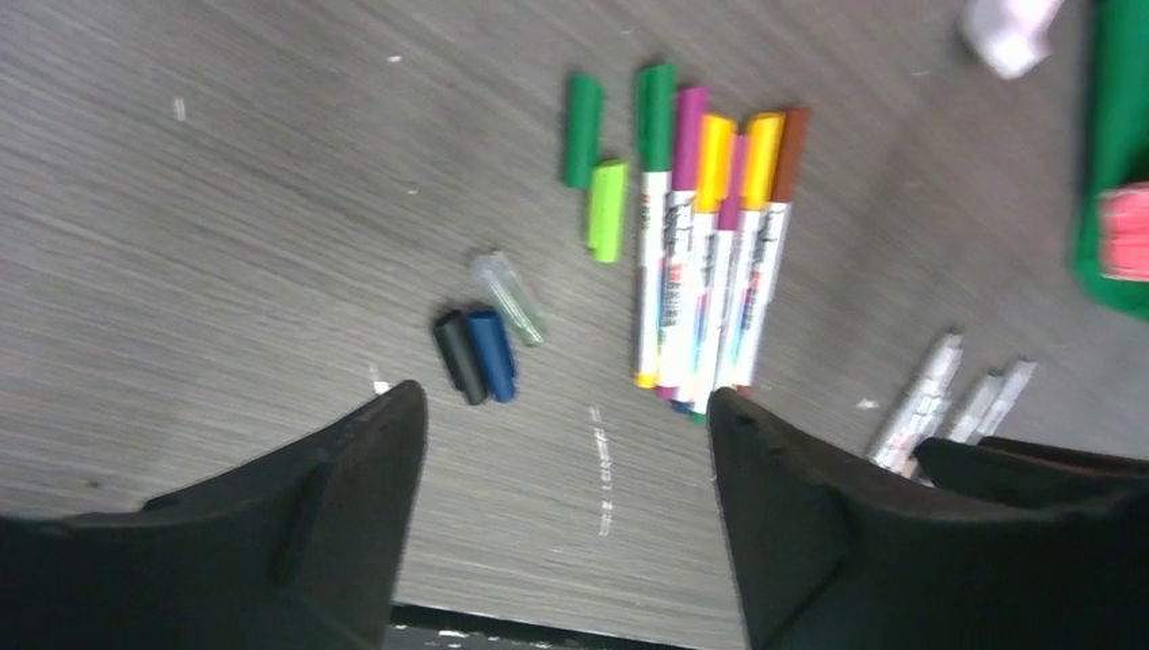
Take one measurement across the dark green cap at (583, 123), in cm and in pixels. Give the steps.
Physical span ≈ 4.1 cm
Edges: (580, 187), (586, 75)
Apparent span = √((586 - 580)² + (187 - 75)²) = 112 px
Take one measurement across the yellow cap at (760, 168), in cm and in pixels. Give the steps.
Physical span ≈ 4.0 cm
Edges: (755, 209), (767, 113)
Apparent span = √((767 - 755)² + (209 - 113)²) = 97 px
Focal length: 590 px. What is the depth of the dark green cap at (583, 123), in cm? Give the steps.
Distance from the camera = focal length × physical span / apparent span = 590 × 4.1 / 112 = 21.6 cm
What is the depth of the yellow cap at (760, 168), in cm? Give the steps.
Distance from the camera = focal length × physical span / apparent span = 590 × 4.0 / 97 = 24.3 cm
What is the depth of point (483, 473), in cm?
27.2
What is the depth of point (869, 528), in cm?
6.9
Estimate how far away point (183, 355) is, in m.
0.209
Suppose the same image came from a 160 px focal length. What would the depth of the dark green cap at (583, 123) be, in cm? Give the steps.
Distance from the camera = focal length × physical span / apparent span = 160 × 4.1 / 112 = 5.9 cm
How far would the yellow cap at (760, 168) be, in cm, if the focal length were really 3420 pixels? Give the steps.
Distance from the camera = focal length × physical span / apparent span = 3420 × 4.0 / 97 = 141.0 cm
